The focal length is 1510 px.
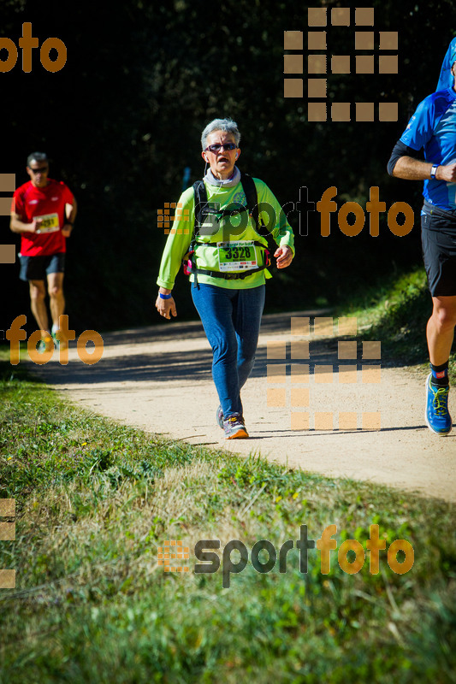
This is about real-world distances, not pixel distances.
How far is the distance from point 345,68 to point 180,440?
27.5 metres

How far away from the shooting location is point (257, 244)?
32.5 ft

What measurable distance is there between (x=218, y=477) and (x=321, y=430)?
2469mm

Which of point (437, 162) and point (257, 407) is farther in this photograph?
point (257, 407)

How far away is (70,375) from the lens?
1795 cm

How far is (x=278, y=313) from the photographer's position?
34500 millimetres

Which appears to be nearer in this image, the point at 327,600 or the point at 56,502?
the point at 327,600

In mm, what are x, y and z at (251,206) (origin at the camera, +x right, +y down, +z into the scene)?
(150, -879, 9773)

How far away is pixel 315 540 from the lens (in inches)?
239

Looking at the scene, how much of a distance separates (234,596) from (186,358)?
14.4 metres

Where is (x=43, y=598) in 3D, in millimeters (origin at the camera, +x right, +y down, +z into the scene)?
(-856, 1191, 6984)

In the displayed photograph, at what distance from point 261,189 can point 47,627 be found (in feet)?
13.8

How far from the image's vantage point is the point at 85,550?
7.57 m

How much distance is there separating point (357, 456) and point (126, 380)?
8396 millimetres

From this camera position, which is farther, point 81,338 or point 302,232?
point 302,232

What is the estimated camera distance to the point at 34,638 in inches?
247

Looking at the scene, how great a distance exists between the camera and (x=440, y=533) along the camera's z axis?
18.7 ft

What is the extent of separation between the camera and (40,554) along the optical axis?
7809mm

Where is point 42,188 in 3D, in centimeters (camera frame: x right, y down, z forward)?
(-227, -188, 1842)

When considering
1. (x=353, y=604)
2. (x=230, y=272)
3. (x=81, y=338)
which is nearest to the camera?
(x=353, y=604)

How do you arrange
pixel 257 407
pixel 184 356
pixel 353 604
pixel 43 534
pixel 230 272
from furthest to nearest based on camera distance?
pixel 184 356 > pixel 257 407 > pixel 230 272 > pixel 43 534 > pixel 353 604

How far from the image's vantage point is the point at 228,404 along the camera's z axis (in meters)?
9.99

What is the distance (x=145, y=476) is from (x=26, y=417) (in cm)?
363
